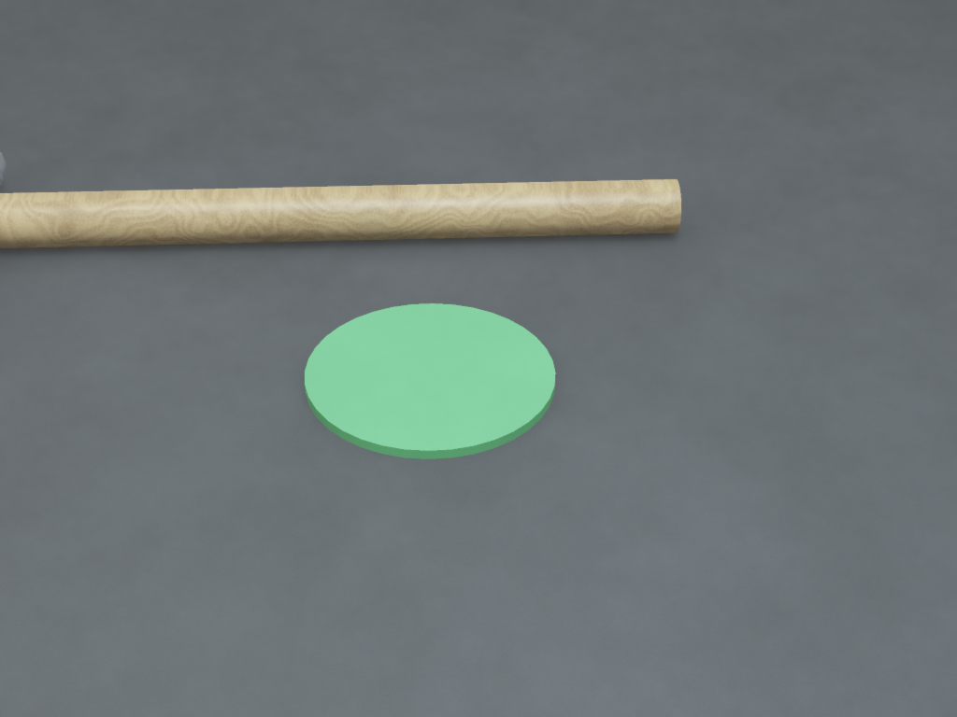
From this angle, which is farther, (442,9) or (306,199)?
(442,9)

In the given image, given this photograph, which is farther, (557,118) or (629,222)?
(557,118)

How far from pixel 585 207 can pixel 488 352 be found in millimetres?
103

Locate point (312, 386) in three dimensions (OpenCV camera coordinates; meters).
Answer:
(-0.065, 0.011, 0.587)

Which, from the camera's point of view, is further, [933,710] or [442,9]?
[442,9]

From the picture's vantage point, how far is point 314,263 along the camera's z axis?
0.670 m

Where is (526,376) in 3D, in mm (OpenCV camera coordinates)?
(19, 7, 595)

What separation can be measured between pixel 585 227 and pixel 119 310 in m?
0.210

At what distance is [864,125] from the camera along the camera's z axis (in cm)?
78.9

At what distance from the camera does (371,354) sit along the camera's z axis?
60.6 cm

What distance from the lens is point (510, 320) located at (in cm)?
62.7

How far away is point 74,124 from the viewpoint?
780mm

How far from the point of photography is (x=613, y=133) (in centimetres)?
77.9

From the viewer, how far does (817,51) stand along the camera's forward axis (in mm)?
866

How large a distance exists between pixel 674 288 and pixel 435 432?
0.491 feet

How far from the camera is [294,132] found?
0.776 meters

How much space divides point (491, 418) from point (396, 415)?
0.119ft
